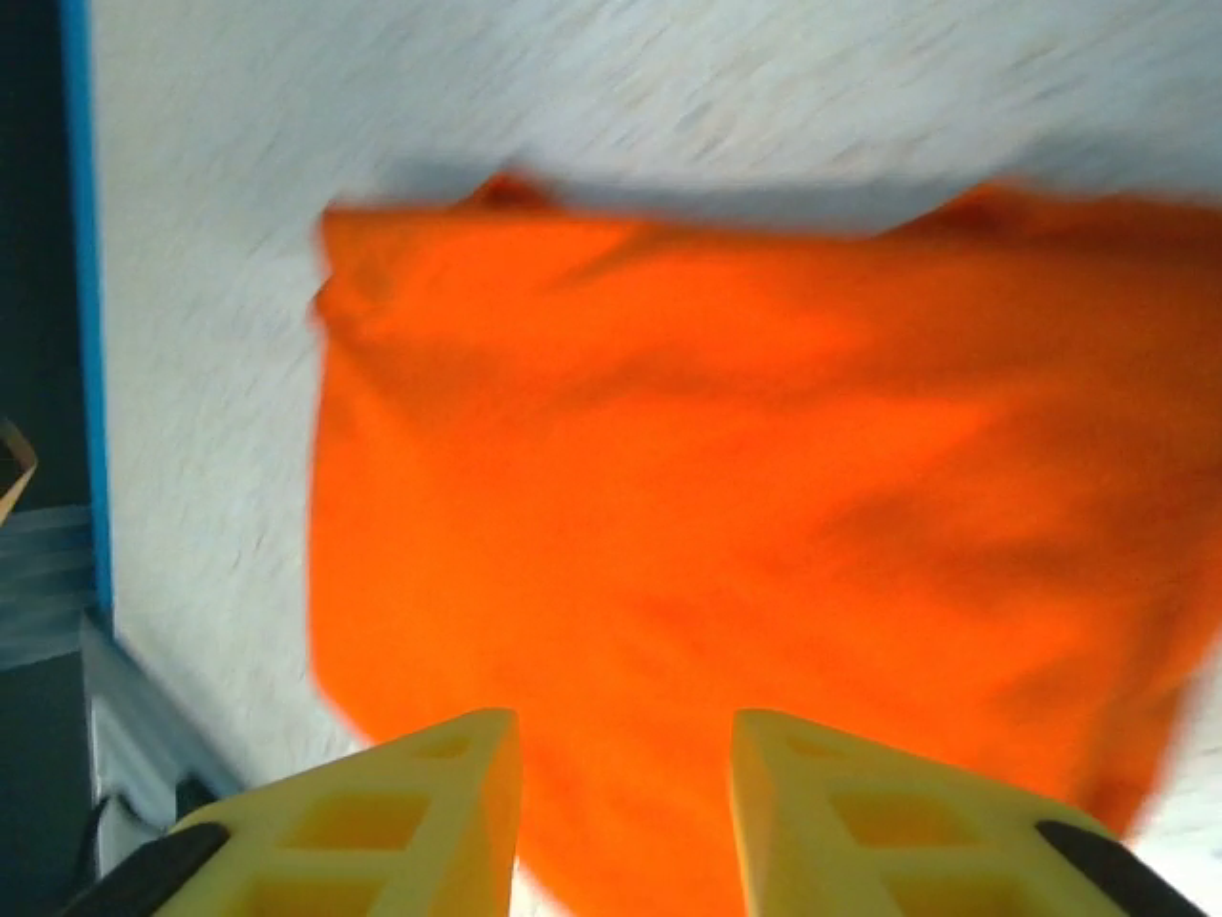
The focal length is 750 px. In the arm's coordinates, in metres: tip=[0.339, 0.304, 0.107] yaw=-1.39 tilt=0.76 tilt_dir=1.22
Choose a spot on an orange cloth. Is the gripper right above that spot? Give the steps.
Orange cloth: at (655, 478)
Going straight down, the gripper lands at: (885, 591)
Offset right in the picture ≈ -0.062 m
Offset up in the picture ≈ 0.021 m
Picture right, in the arm's axes = (cos(yaw), sin(yaw)) = (cos(-1.39), sin(-1.39)) = (0.180, -0.984)
Picture up, in the arm's axes = (-sin(yaw), cos(yaw)) = (0.984, 0.180)
Move = offset right × picture right + offset up × picture up = -0.062 × (0.180, -0.984) + 0.021 × (0.984, 0.180) = (0.010, 0.065) m
New position = tip + move = (0.339, 0.304) + (0.010, 0.065) = (0.349, 0.369) m
Distance to move = √(0.010² + 0.065²) = 0.066 m
Lined up (within 0.02 m)? 0.066 ≥ 0.02, so no
